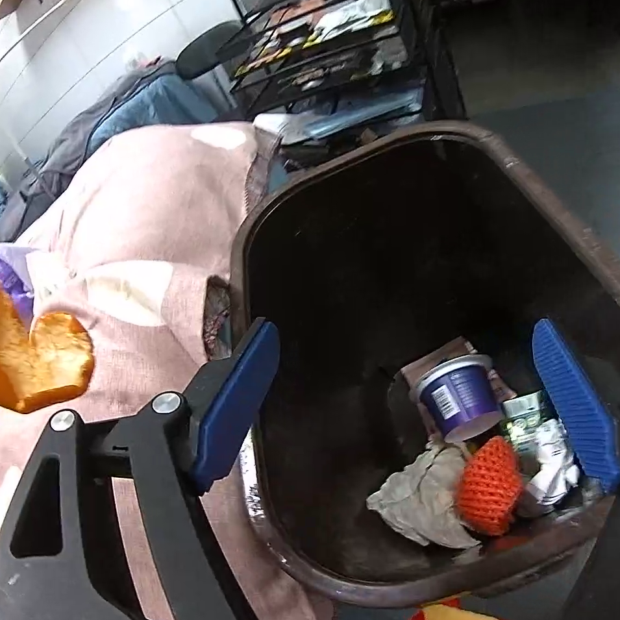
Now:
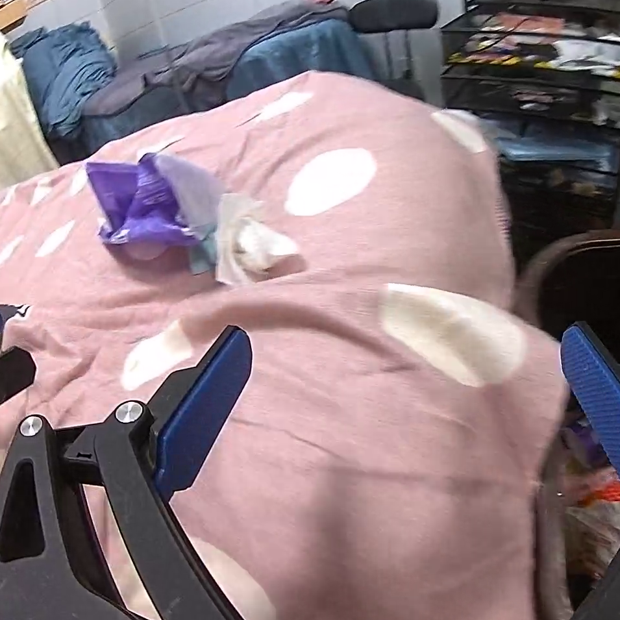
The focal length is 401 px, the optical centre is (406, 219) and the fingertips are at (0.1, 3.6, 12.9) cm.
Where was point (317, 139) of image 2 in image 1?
[97, 192]
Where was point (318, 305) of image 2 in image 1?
[57, 301]
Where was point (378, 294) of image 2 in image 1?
[84, 280]
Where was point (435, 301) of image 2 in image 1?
[114, 272]
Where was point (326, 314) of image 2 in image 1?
[61, 305]
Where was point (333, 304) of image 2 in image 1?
[63, 297]
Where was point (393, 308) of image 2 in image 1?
[94, 286]
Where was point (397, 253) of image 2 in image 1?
[115, 251]
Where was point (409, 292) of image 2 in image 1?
[99, 272]
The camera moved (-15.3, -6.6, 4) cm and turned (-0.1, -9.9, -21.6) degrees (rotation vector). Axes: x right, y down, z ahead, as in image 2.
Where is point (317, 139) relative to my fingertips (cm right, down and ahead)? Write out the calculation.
Match in image 1: (97, 192)
Lens distortion: too large to triangulate
Depth ≈ 33.3 cm
Right of the camera ≈ -7.7 cm
Down from the camera ≈ -6.8 cm
Offset = (right, down, depth) - fingertips = (-7.7, -6.8, 33.3) - (0.1, 3.6, 12.9) = (-7.8, -10.4, 20.4) cm
Between the fingers? no
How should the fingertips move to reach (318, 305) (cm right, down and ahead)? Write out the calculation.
Match in image 1: (57, 301)
Lens distortion: too large to triangulate
Depth ≈ 17.6 cm
Right of the camera ≈ -4.0 cm
Down from the camera ≈ 3.9 cm
Offset = (right, down, depth) - fingertips = (-4.0, 3.9, 17.6) - (0.1, 3.6, 12.9) = (-4.1, 0.3, 4.7) cm
Between the fingers? no
